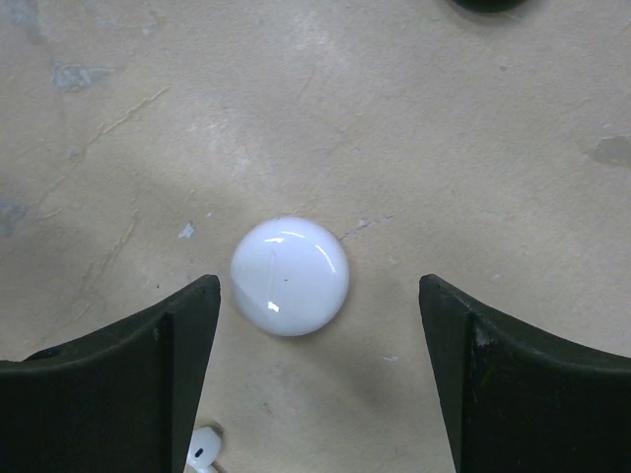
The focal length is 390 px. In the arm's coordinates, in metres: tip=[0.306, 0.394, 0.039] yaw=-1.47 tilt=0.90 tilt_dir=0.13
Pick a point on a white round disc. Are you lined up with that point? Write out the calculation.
White round disc: pixel (290, 265)
Where the gripper would land if it went straight down: (319, 281)
Offset right in the picture ≈ -0.012 m
Offset up in the picture ≈ 0.006 m
Picture right, in the arm's axes = (cos(yaw), sin(yaw)) = (cos(-1.47), sin(-1.47)) = (0.101, -0.995)
Picture up, in the arm's axes = (-sin(yaw), cos(yaw)) = (0.995, 0.101)
Move = offset right × picture right + offset up × picture up = -0.012 × (0.101, -0.995) + 0.006 × (0.995, 0.101) = (0.005, 0.013) m
Target = tip + move = (0.306, 0.394) + (0.005, 0.013) = (0.311, 0.407) m
Length of the move = √(0.005² + 0.013²) = 0.014 m
Lined up (within 0.02 m)? 0.014 < 0.02, so yes
